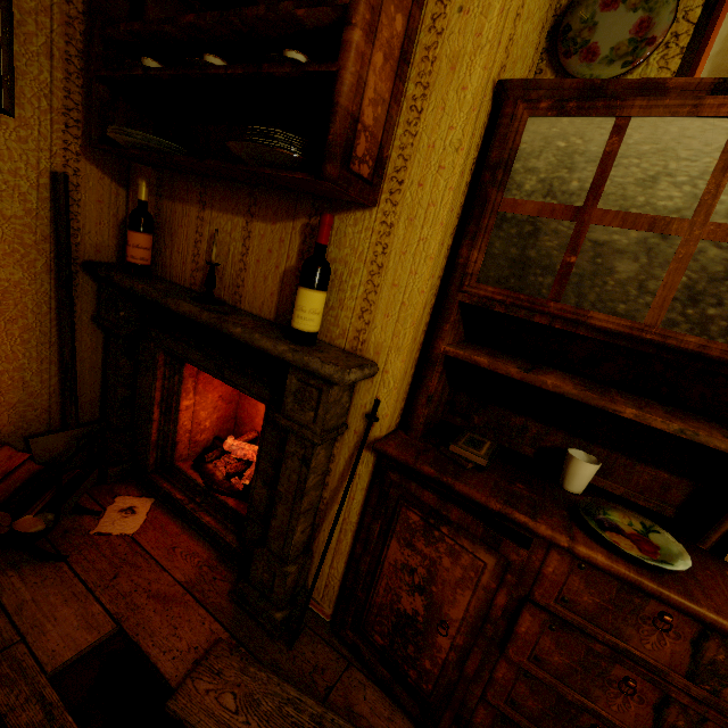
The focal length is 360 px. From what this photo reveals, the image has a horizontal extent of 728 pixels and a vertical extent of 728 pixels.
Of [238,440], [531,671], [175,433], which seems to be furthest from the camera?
[238,440]

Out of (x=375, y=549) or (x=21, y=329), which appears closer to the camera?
(x=375, y=549)

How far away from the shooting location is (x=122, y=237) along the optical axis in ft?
6.81

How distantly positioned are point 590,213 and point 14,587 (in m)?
2.52

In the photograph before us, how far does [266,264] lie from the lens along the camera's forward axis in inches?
62.4

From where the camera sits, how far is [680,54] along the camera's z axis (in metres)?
1.27

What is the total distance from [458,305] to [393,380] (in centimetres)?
37

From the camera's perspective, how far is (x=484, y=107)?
1.15 m

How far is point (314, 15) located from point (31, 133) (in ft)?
4.84

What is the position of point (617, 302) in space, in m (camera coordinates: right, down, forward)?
(0.73, -0.18, 1.04)

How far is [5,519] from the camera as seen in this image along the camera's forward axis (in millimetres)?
1562

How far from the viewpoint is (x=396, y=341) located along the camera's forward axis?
132cm

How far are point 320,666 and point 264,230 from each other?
5.98ft

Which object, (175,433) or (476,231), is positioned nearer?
(476,231)

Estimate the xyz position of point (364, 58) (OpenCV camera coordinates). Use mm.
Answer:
(2, -841, 1002)

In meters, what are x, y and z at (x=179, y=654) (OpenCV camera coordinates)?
(-0.71, 1.12, 1.40)

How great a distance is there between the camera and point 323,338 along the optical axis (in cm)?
148

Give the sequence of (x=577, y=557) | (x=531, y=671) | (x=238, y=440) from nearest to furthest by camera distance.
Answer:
1. (x=577, y=557)
2. (x=531, y=671)
3. (x=238, y=440)

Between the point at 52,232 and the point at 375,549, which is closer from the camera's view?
the point at 375,549

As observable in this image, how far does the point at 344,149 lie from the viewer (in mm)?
1057

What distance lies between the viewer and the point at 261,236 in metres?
1.58

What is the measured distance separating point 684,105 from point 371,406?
4.05 feet

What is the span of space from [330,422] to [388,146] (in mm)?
989
